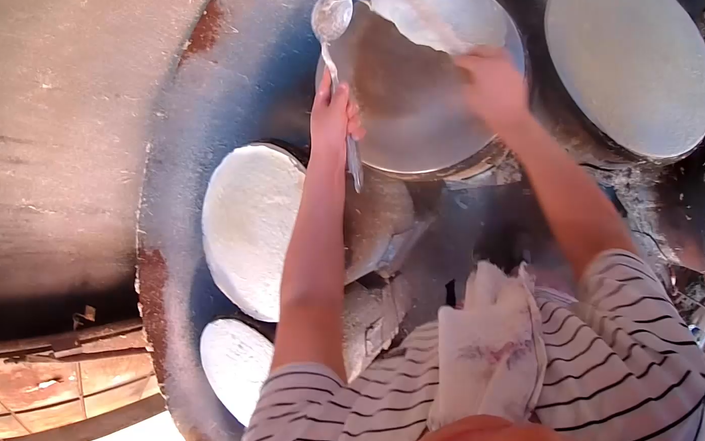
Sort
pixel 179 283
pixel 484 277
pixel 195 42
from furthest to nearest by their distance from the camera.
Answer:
pixel 179 283 > pixel 195 42 > pixel 484 277

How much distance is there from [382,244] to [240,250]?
1.136 feet

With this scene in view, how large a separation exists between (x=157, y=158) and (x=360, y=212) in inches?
19.87

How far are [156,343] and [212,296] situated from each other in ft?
0.85

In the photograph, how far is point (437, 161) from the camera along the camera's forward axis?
0.46m

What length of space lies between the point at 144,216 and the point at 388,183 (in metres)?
0.67

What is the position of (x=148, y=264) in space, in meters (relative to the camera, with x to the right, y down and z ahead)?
(-0.544, 0.131, 0.701)

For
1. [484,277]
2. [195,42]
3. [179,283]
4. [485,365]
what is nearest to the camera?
[485,365]

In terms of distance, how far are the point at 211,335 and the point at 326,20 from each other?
785mm

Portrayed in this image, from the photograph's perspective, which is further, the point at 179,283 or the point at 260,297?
the point at 179,283

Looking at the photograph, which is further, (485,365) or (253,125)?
(253,125)

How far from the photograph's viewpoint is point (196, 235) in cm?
83.0

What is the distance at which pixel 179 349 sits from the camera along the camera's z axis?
0.80m

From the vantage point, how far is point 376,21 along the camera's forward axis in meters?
0.48

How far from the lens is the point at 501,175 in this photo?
34.33 inches

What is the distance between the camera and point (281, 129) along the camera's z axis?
959mm

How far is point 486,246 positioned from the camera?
1.20m

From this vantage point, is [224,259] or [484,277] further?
[224,259]

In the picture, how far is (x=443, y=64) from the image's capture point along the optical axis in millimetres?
434

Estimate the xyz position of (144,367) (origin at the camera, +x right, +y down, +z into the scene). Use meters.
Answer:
(-1.021, 0.755, 1.158)

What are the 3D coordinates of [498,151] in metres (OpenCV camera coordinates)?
(0.228, -0.104, 0.438)

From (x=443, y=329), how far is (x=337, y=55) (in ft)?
1.63

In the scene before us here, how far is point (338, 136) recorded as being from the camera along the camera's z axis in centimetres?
39.9
